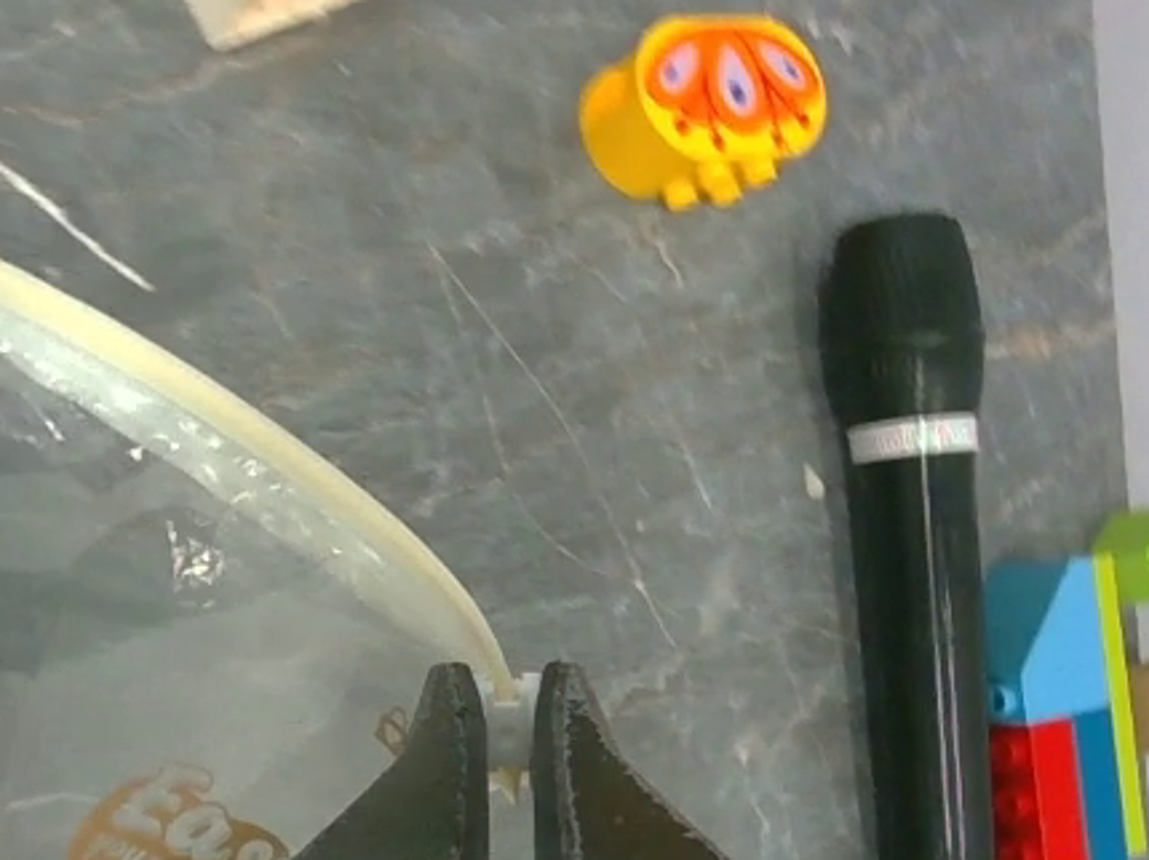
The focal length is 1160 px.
- Would sliding the black cylinder located at 901,327 a little leftward in the image bring it nearer to the yellow toy?
= yes
- A tray lid slides in from the camera's right side. Which is hidden first: the yellow toy or the black cylinder located at 901,327?
= the black cylinder
